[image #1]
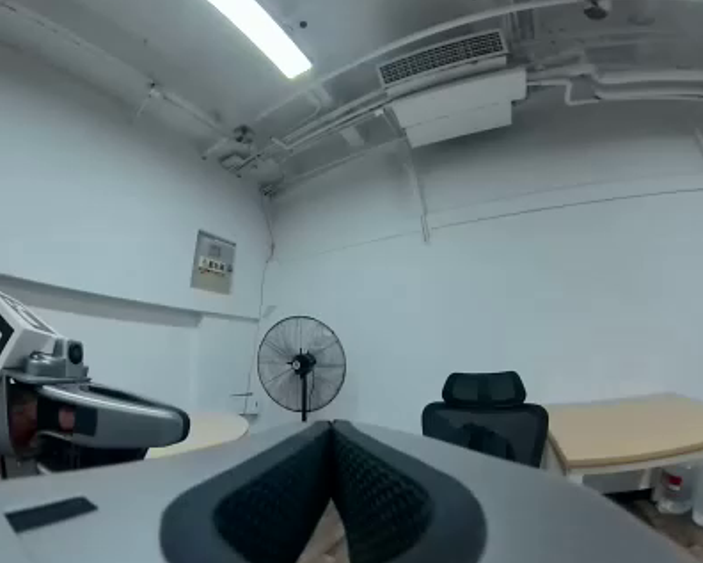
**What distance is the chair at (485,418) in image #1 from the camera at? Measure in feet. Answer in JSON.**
{"value_ft": 3.3}

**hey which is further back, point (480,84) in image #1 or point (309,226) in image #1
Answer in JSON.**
{"value": "point (309,226) in image #1"}

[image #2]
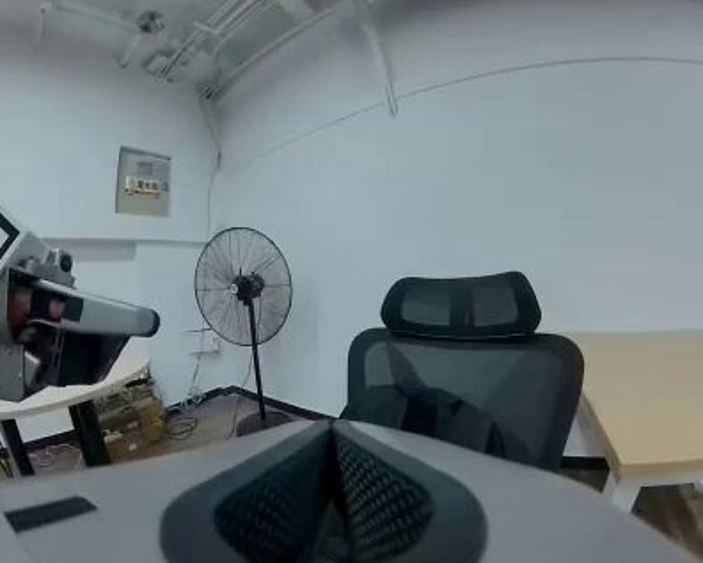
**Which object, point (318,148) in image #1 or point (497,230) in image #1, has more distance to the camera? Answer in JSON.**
{"value": "point (318,148) in image #1"}

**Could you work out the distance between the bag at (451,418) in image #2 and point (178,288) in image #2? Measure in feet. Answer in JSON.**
{"value_ft": 7.8}

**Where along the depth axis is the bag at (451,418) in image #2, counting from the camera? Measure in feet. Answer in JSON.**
{"value_ft": 1.2}

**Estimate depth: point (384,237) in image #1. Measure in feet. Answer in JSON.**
{"value_ft": 7.8}

